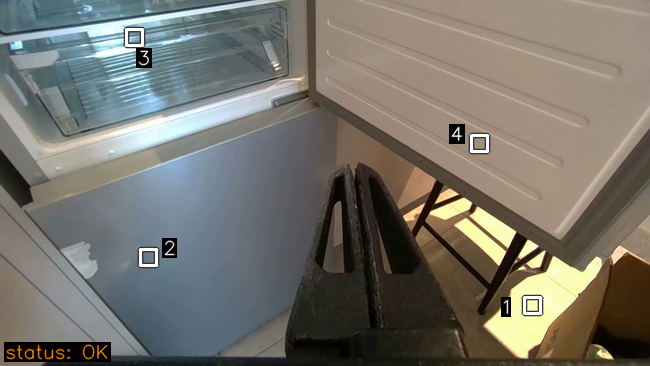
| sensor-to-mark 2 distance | 69 centimetres |
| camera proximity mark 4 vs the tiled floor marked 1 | mark 4 |
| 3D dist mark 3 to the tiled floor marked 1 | 150 centimetres |
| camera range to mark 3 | 53 centimetres |
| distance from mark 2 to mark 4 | 67 centimetres |
